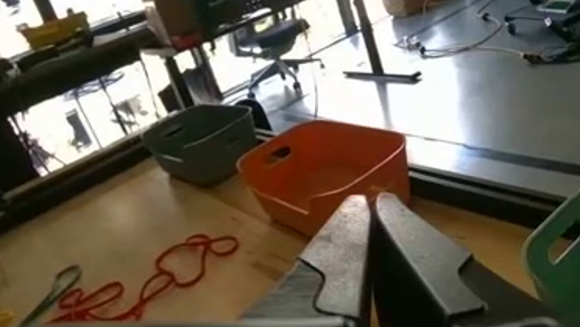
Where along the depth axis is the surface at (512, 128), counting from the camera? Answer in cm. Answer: Roughly 228.1 centimeters.
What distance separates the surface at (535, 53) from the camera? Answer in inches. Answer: Roughly 114.5 inches.
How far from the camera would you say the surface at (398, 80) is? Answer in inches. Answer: Roughly 130.6 inches.
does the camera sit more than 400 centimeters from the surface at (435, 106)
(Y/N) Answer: N.
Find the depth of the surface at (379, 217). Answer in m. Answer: Roughly 0.089 meters.
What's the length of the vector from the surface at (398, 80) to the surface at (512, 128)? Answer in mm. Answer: Roughly 1151 millimeters.
